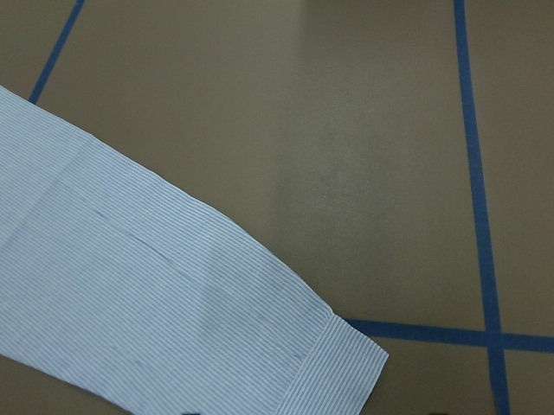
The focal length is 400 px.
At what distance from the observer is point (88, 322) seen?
0.284 meters

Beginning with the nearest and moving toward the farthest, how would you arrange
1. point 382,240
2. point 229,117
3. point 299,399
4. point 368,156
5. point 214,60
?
point 299,399
point 382,240
point 368,156
point 229,117
point 214,60

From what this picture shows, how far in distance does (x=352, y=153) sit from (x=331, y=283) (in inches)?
4.30

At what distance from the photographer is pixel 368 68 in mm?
362

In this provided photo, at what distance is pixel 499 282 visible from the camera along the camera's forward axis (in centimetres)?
27.1

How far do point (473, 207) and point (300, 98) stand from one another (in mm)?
167

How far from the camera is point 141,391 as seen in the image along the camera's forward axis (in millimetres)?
260

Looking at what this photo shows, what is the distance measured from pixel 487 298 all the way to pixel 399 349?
7.0cm

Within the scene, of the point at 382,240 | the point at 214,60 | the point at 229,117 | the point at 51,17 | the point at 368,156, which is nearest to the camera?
the point at 382,240

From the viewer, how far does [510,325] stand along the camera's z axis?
0.259m

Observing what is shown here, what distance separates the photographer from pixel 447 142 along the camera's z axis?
1.056 feet

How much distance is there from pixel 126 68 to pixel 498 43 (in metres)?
0.347

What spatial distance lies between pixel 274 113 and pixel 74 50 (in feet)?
0.738

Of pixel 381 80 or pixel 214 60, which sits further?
pixel 214 60

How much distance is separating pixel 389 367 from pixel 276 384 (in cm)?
7.3

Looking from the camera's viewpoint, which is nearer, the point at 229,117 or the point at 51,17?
the point at 229,117

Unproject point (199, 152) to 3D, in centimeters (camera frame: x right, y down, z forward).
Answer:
(-6.6, -4.5, 33.8)

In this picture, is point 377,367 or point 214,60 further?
point 214,60

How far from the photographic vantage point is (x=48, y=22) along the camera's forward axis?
42.6 cm

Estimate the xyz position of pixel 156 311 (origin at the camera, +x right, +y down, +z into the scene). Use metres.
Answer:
(-0.086, 0.075, 0.283)

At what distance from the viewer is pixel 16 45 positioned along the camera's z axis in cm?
41.5

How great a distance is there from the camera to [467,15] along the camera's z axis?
0.379m

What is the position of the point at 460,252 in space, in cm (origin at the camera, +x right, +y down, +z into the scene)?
(12.8, 3.2, 28.2)
